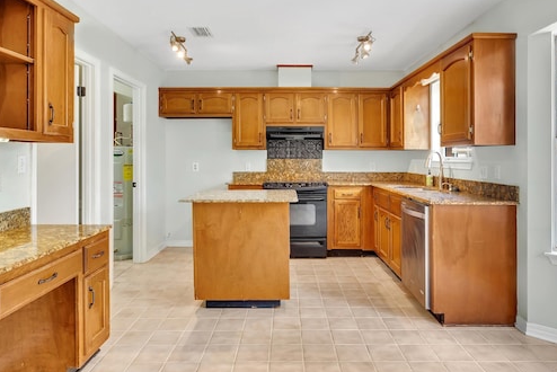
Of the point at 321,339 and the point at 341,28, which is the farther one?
the point at 341,28

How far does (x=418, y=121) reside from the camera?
4.10 m

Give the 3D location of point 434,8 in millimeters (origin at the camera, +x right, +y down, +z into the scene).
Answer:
(1303, -1481, 2838)

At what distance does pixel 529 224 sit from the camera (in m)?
2.42

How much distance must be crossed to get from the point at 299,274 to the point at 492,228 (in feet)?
6.70

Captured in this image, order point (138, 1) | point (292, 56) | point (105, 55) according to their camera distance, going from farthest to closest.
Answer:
point (292, 56), point (105, 55), point (138, 1)

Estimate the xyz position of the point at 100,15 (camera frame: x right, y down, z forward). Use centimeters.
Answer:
(-154, -149, 316)

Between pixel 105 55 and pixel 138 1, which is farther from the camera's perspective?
pixel 105 55

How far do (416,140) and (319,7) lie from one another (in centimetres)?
204

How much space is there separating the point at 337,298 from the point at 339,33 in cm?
253

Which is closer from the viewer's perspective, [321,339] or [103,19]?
[321,339]

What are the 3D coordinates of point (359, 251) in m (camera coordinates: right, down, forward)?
(1.05, 0.85, 4.66)

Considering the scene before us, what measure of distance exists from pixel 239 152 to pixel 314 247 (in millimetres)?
1702

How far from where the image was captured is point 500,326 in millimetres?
2617

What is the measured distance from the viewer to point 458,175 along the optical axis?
3.43m

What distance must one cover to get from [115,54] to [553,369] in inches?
170

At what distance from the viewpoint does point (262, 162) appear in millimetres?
5149

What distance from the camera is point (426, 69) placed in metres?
3.37

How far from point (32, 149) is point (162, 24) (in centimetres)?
162

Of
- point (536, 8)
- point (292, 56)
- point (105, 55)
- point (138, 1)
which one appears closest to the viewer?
point (536, 8)

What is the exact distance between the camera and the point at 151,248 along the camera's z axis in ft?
15.4

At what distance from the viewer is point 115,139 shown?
5013mm

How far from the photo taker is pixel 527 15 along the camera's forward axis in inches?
93.2
